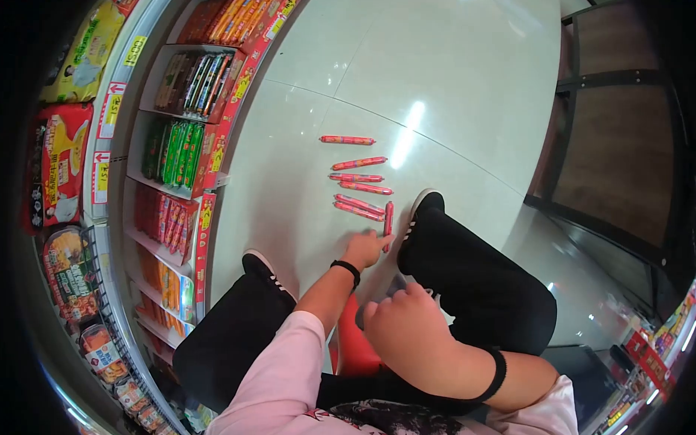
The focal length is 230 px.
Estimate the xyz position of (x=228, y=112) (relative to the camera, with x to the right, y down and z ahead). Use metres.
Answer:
(-0.316, -0.277, 0.498)

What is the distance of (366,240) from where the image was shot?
24.93 inches

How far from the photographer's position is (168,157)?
456 mm

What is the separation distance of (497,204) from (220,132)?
37.41 inches

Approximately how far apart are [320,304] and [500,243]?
82.1 centimetres

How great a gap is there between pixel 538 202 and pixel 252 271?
1143mm

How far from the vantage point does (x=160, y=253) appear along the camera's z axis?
0.523m

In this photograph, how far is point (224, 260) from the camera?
0.777 metres

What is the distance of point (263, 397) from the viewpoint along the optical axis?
0.655ft

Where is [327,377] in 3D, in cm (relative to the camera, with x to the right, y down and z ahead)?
(-6.6, 45.9, 54.1)

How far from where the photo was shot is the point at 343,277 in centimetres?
47.5

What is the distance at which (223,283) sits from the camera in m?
0.789

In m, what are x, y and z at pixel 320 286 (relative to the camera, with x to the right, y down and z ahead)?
(-0.055, 0.135, 0.438)

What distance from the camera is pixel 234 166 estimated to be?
72.0cm

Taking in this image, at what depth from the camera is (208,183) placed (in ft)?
1.807

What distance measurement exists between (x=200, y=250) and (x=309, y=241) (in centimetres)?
37.1

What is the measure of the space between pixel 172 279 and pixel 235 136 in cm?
52.1
